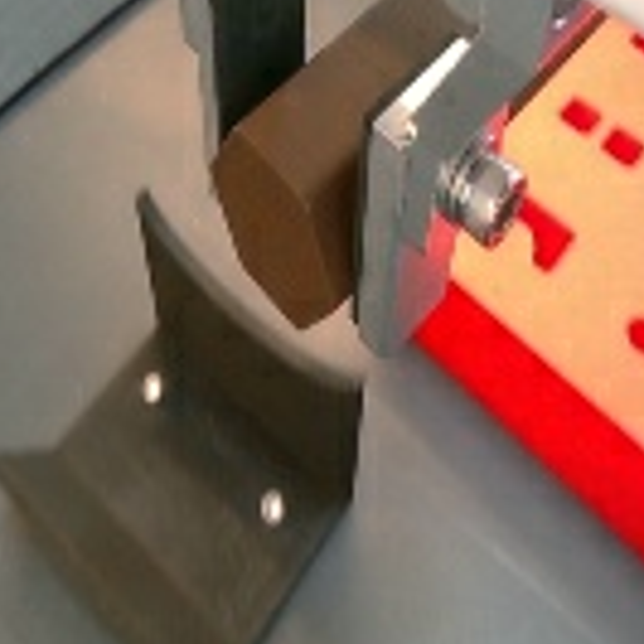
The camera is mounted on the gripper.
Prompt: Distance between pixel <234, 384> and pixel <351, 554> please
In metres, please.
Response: Just about 0.079 m.

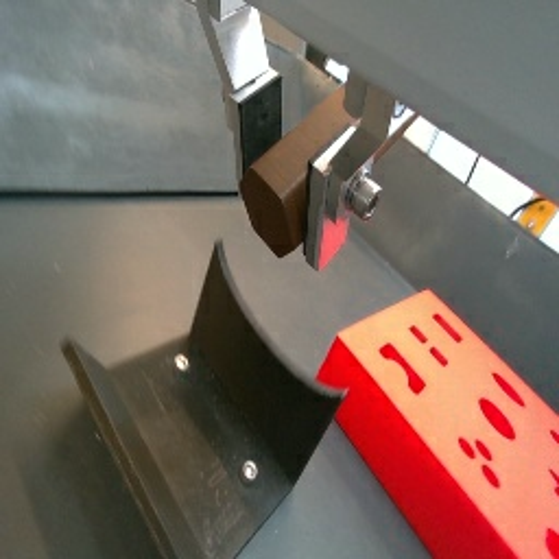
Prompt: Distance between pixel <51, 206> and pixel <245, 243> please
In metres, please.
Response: Just about 0.206 m.

